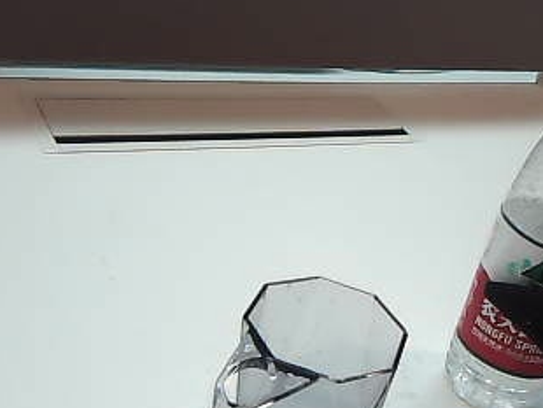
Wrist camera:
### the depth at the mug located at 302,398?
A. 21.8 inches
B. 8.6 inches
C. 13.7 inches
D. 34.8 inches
C

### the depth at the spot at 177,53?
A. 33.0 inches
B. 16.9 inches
A

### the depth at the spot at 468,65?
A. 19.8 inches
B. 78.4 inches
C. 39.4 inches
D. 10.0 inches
C

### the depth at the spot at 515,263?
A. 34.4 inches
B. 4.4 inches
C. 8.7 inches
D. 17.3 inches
D

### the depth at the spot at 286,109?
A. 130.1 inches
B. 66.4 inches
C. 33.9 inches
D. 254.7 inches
C

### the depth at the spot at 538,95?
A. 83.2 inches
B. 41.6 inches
B

